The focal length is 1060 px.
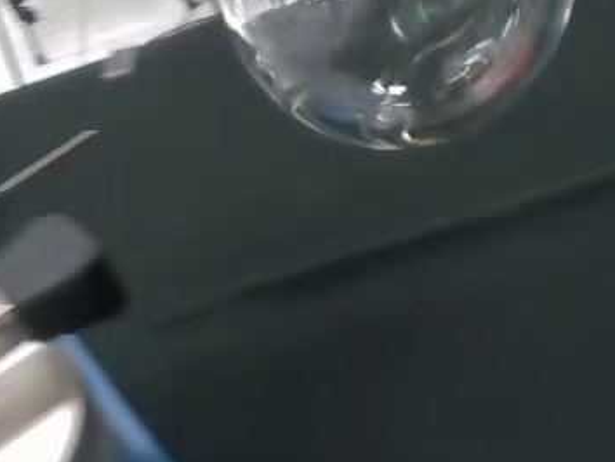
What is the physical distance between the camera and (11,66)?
234.2 cm

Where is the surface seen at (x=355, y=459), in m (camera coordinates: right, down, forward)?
(0.016, 0.079, 0.360)

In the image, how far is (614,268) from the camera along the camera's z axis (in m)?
0.396

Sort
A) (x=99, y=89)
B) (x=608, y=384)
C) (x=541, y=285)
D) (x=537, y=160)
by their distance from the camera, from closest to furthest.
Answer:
1. (x=608, y=384)
2. (x=541, y=285)
3. (x=537, y=160)
4. (x=99, y=89)

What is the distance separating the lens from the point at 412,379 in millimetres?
383

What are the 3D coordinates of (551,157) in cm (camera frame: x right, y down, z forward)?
(10.7, -3.2, 47.0)

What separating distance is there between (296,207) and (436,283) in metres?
0.107

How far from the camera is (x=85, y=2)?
2.648m

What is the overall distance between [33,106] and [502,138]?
14.31 inches

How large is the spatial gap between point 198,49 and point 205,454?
385 millimetres

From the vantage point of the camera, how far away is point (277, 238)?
19.34 inches

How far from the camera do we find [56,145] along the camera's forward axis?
665mm

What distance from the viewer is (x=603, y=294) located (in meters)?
0.386

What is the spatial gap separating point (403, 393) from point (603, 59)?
0.228 metres

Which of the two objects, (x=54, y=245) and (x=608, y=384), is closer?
(x=54, y=245)

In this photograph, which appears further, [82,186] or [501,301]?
[82,186]

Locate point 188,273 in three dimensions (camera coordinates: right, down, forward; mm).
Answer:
(-55, 20, 492)

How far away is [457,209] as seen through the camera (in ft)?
1.515

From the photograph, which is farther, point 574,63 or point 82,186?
point 82,186

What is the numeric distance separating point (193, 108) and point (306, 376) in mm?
277

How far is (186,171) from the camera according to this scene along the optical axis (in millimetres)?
577

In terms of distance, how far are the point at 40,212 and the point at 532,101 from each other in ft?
0.899

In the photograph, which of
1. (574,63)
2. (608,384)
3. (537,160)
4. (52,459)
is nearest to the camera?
(52,459)
